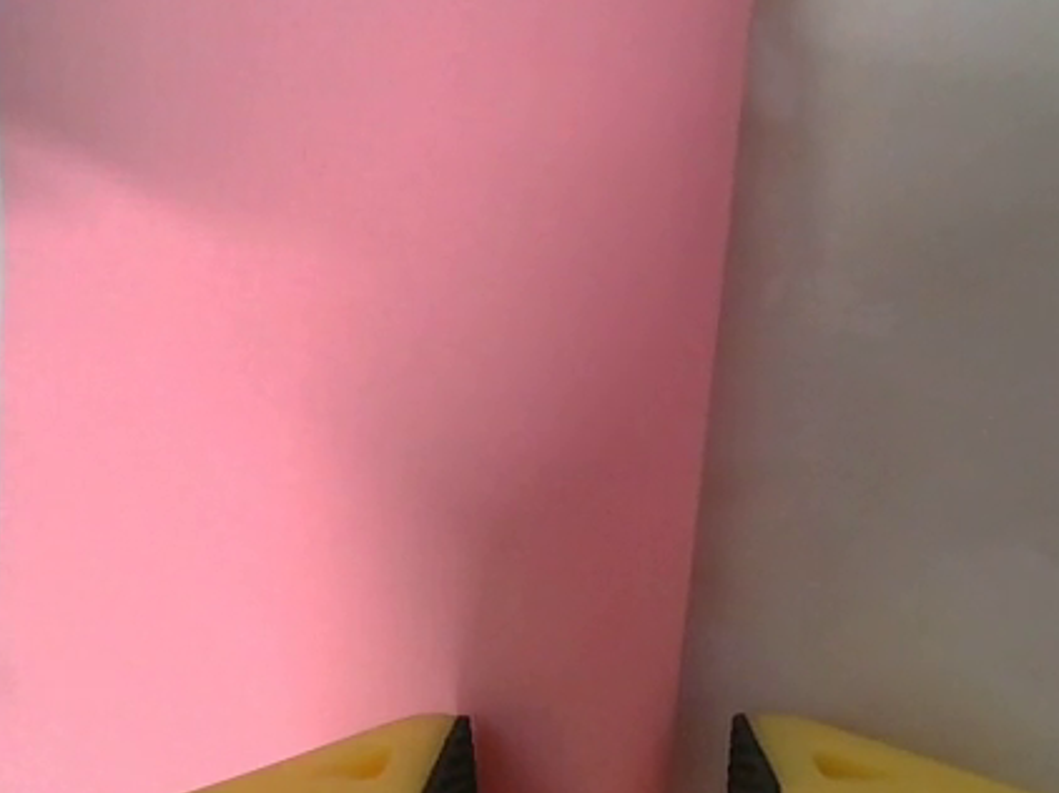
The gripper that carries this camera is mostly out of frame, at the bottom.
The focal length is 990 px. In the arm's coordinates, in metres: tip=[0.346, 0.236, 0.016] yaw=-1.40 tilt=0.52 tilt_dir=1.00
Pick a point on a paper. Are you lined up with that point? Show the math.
Paper: pixel (347, 279)
Going straight down, the gripper lands at: (618, 746)
Gap right in the image ≈ -0.030 m
Gap up in the image ≈ 0.046 m
Image right, in the arm's axes = (cos(yaw), sin(yaw)) = (cos(-1.40), sin(-1.40)) = (0.170, -0.985)
Image up, in the arm's axes = (-sin(yaw), cos(yaw)) = (0.985, 0.170)
Move = gap right · image right + gap up · image up = -0.030 · (0.170, -0.985) + 0.046 · (0.985, 0.170) = (0.040, 0.037) m
Goal = tip + move = (0.346, 0.236) + (0.040, 0.037) = (0.386, 0.273) m
Length of the move = √(0.040² + 0.037²) = 0.054 m
Lined up (within 0.02 m)? 0.054 ≥ 0.02, so no
